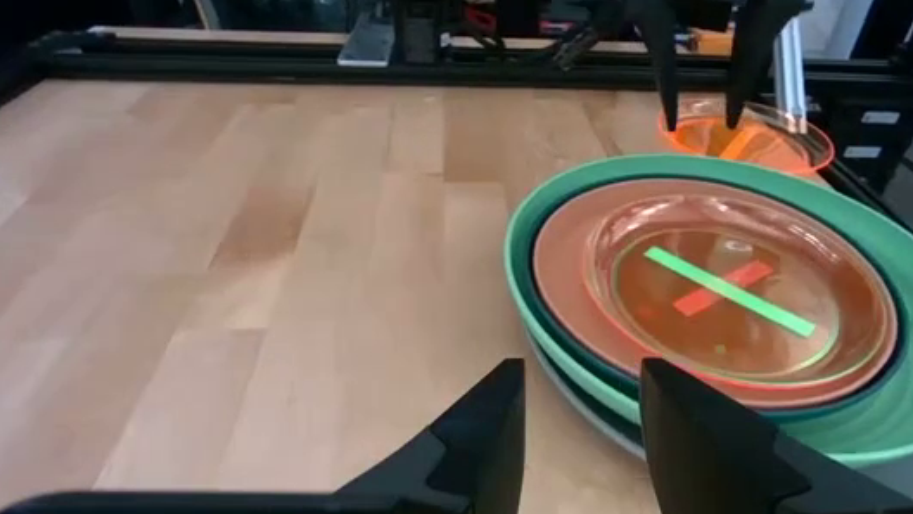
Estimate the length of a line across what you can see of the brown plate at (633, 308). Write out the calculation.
Real size ≈ 18.7 cm
Edge pixels: (536, 244), (894, 335)
Size in pixels = sqrt((894 - 536)^2 + (335 - 244)^2) = 369 px
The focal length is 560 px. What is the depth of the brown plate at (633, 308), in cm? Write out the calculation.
Depth = focal length * real size / size in pixels = 560 * 18.7 / 369 = 28.4 cm
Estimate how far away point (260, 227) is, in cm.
38.3
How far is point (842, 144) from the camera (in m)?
0.695
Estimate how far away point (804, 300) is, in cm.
30.8
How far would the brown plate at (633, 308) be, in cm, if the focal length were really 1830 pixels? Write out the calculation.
Depth = focal length * real size / size in pixels = 1830 * 18.7 / 369 = 92.7 cm
